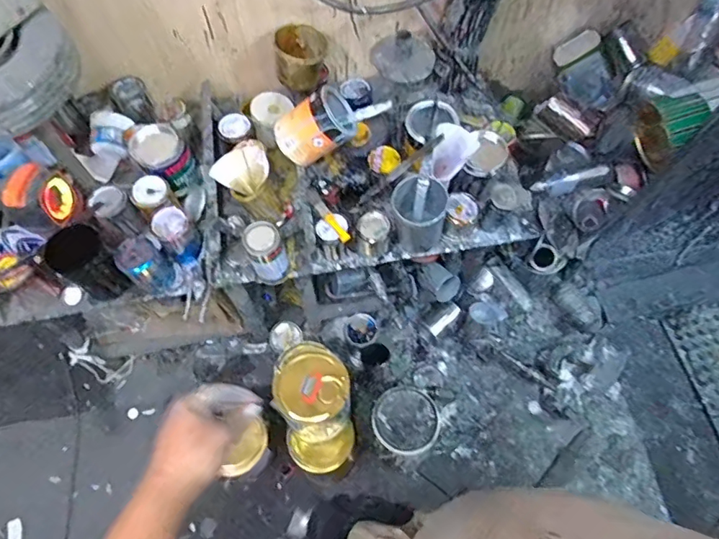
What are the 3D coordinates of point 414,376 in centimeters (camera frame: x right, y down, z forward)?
(16.6, 32.2, 149.7)

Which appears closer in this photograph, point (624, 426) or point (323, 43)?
point (323, 43)

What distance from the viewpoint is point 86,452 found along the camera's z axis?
139.9 cm

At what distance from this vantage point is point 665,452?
1.399 meters

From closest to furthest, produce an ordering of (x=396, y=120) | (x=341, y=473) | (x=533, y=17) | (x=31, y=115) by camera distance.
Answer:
(x=31, y=115), (x=396, y=120), (x=533, y=17), (x=341, y=473)

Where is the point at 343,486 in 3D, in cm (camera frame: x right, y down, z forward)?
(-4.3, 58.0, 133.2)

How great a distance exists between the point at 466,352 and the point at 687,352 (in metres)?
0.683

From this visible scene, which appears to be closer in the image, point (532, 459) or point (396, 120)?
point (396, 120)

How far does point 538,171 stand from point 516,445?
2.555 ft

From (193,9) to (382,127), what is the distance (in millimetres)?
455

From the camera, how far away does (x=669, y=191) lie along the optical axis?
117.9 centimetres

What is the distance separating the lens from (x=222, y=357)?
4.944ft

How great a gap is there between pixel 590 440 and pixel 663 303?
524mm

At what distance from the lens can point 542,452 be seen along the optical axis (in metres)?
1.381

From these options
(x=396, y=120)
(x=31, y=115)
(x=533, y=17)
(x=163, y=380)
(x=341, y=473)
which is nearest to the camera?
(x=31, y=115)

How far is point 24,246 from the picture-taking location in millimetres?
1001

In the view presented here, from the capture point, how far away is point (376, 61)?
0.888 m

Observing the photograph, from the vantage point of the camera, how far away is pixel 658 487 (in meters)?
1.364

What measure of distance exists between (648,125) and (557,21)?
1.140 ft

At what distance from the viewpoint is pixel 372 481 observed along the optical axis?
4.409 ft

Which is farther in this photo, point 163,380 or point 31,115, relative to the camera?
point 163,380

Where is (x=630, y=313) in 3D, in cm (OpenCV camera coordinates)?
(85.4, 13.7, 156.6)

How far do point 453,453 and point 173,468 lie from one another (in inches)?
42.25
